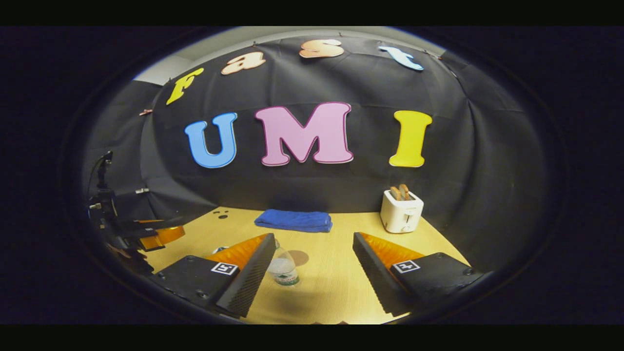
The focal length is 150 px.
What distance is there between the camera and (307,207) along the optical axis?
693 millimetres

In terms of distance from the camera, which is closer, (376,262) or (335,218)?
(376,262)

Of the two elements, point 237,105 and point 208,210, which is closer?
point 237,105

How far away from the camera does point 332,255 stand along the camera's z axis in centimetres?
43.7

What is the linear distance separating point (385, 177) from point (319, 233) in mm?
380

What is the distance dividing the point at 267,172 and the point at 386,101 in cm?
59.5

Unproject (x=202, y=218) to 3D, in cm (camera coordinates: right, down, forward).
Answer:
(-61.6, 19.9, 62.4)

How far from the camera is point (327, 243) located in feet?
1.645

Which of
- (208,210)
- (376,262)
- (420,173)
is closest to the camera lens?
(376,262)

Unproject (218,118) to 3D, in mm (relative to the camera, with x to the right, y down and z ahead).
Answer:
(-420, -348, 478)

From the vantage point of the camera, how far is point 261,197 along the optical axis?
2.235 feet

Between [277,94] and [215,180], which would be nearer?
[277,94]

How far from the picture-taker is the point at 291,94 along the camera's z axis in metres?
0.434

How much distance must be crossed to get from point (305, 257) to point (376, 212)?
43.4 cm

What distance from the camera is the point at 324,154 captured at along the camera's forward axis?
55.1 cm

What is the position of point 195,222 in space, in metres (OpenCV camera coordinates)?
(-0.635, 0.217, 0.573)

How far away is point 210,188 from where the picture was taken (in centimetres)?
66.6

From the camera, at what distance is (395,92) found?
0.371m

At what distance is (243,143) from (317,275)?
616 mm

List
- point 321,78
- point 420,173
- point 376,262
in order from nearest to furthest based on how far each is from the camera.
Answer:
point 376,262
point 321,78
point 420,173

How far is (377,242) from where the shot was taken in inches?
4.57

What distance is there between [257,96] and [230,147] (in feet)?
0.913

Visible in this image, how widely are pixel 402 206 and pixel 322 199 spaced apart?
1.146 ft
